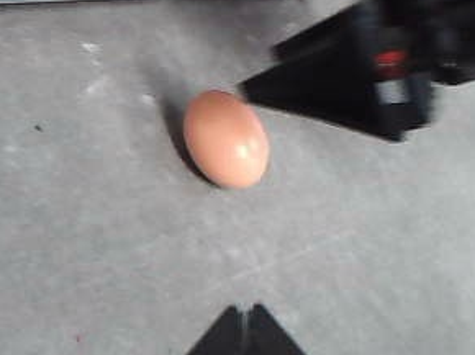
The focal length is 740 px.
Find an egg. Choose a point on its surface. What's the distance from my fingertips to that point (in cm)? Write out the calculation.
Where the fingertips would meet: pixel (252, 325), depth ≈ 12.3 cm
Egg: pixel (225, 138), depth ≈ 40.4 cm
Forward = object depth - fingertip depth = 40.4 - 12.3 = 28.1 cm
Right of the fingertips ≈ -1.3 cm
Down from the fingertips ≈ -3.4 cm
Straight-line distance = √(forward² + right² + down²) = √(28.1² + (-1.3)² + (-3.4)²) = 28.3 cm
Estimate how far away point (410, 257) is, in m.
0.487
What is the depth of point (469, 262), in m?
0.519
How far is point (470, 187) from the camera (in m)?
0.567
